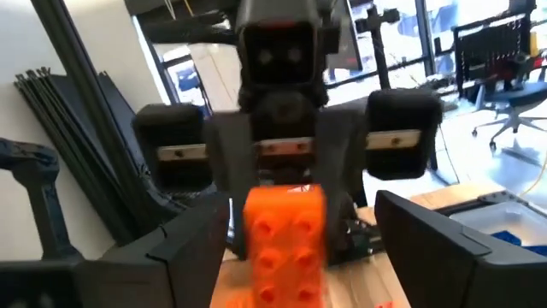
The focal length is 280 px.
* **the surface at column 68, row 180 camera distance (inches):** 102.5
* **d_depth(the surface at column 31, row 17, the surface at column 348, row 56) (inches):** 55.5
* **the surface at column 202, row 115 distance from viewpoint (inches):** 6.7
